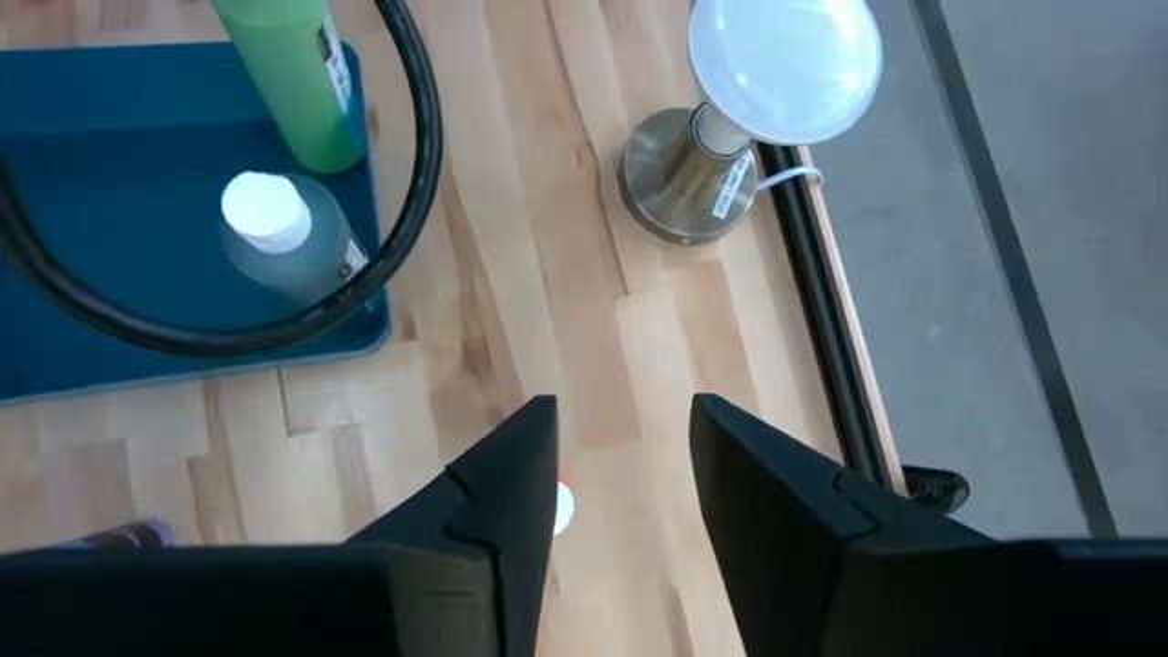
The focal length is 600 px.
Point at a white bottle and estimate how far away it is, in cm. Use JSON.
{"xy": [294, 249], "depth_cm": 23.7}
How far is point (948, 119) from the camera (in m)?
1.58
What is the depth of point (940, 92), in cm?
159.2
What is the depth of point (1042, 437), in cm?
144.8
